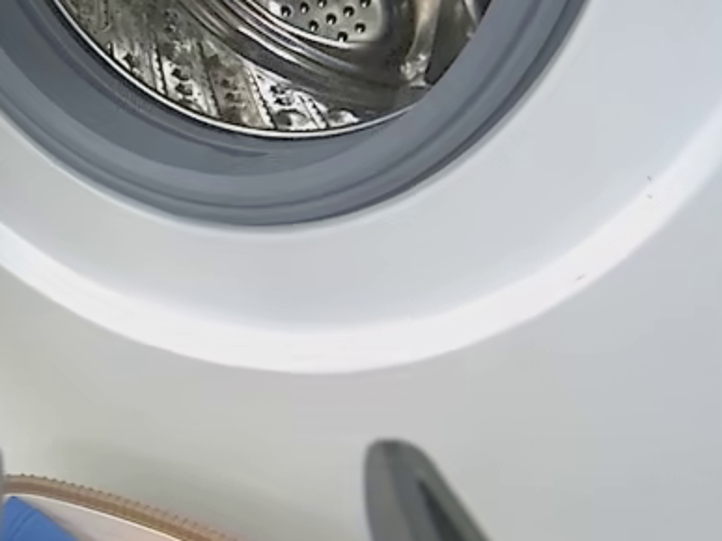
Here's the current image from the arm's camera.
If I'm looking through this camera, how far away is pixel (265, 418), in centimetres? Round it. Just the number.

54

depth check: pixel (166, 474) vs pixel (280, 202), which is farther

pixel (166, 474)

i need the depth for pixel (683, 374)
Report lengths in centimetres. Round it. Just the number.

45

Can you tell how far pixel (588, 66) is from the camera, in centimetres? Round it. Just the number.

41

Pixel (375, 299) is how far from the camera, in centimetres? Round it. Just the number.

49

